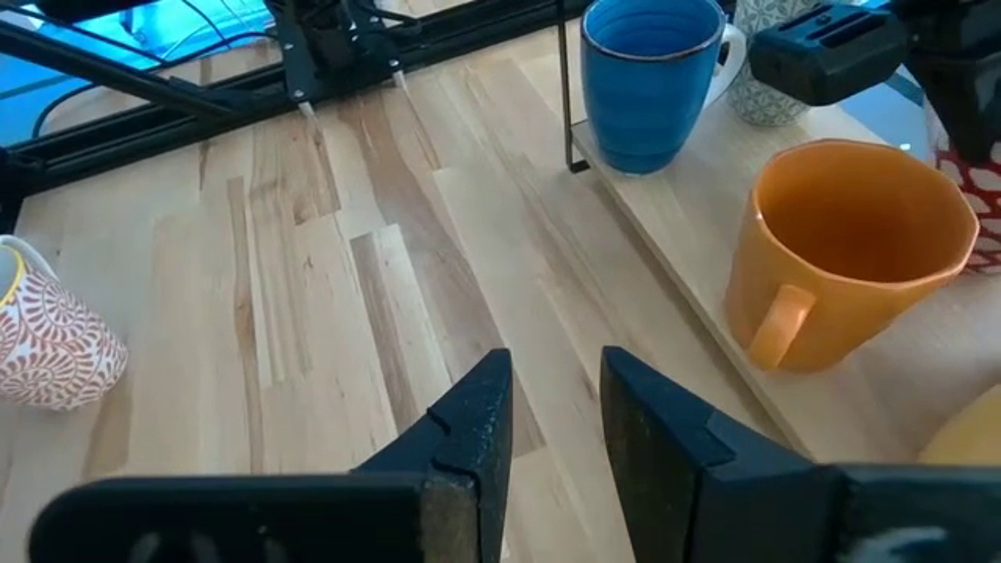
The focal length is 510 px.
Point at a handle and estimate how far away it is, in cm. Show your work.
Pixel: (793, 302)
Edge pixels: (759, 366), (800, 289)
Size in the image = sqrt((800 - 759)^2 + (366 - 289)^2) = 87 px
Physical size ≈ 3.7 cm
Depth = focal length * physical size / size in the image = 510 * 3.7 / 87 = 21.7 cm
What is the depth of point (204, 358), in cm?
38.7
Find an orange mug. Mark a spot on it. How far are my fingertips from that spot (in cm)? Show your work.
Where the fingertips would meet: pixel (559, 368), depth ≈ 10.9 cm
Orange mug: pixel (861, 227), depth ≈ 26.3 cm
Ahead = object depth - fingertip depth = 26.3 - 10.9 = 15.4 cm
Right of the fingertips ≈ 17.3 cm
Down from the fingertips ≈ -4.7 cm
Distance = sqrt(ahead^2 + right^2 + down^2) = sqrt(15.4^2 + 17.3^2 + (-4.7)^2) = 23.6 cm
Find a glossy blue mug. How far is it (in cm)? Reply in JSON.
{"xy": [651, 41], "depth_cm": 35.0}
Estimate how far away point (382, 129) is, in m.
0.523
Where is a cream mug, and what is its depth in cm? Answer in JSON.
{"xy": [64, 357], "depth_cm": 33.9}
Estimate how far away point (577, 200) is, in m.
0.434
